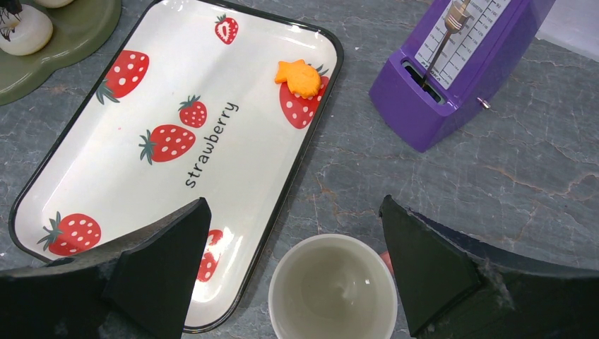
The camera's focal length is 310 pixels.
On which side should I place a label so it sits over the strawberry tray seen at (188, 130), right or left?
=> Left
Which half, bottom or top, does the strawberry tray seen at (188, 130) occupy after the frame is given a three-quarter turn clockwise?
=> Bottom
